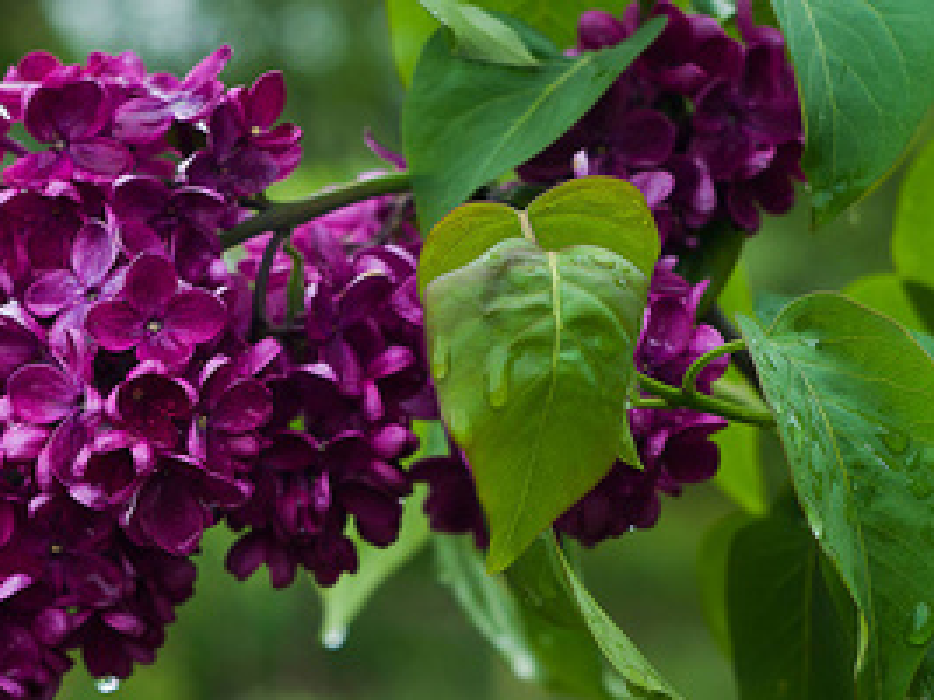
1. how wide the dark purple flower near (159,316) is? A rough figure will do. Spell it out.
two centimetres
2. In this picture, how far from the camera is the dark purple flower near (159,316)? A rough figure will do. Spell it out.
thirty-seven centimetres
3. Distance of the green leaf near (872,477) from the lens? A rough figure will do. Spell it out.
thirty-five centimetres
